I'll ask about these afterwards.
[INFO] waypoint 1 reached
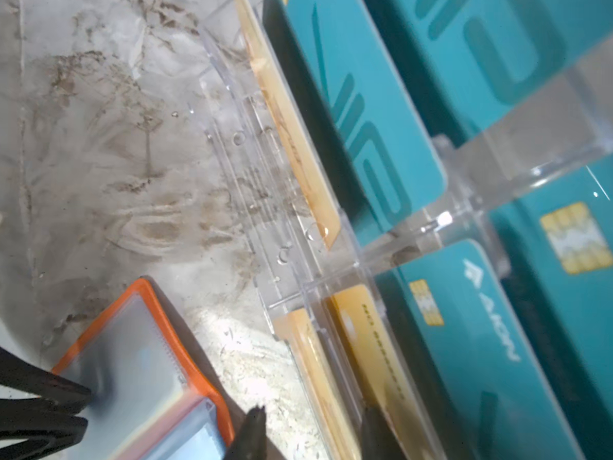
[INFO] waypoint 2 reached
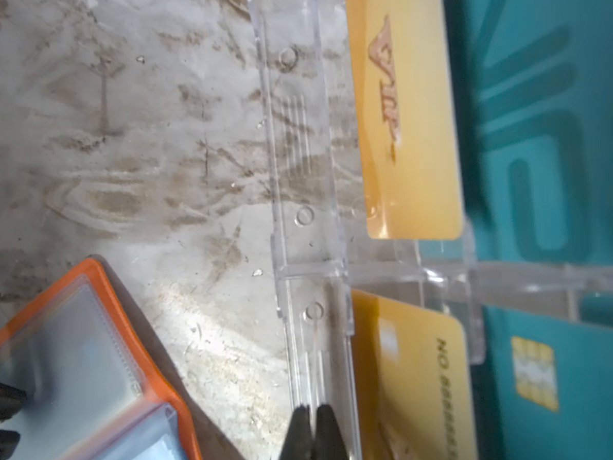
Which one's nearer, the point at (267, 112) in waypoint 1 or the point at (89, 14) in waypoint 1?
the point at (267, 112) in waypoint 1
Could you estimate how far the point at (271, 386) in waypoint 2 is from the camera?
about 147 mm
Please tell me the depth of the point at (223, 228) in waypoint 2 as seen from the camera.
about 150 mm
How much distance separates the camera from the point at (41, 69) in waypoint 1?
about 225 mm
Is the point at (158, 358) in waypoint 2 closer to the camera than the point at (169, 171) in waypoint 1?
yes
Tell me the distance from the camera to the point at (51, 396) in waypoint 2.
about 159 mm
